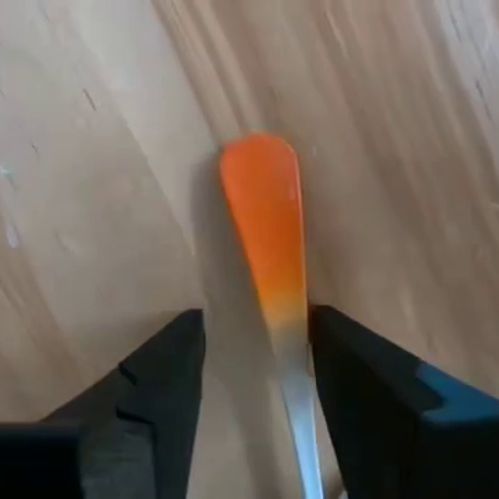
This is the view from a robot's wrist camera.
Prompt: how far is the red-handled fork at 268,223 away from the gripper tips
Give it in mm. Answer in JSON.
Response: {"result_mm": 27}

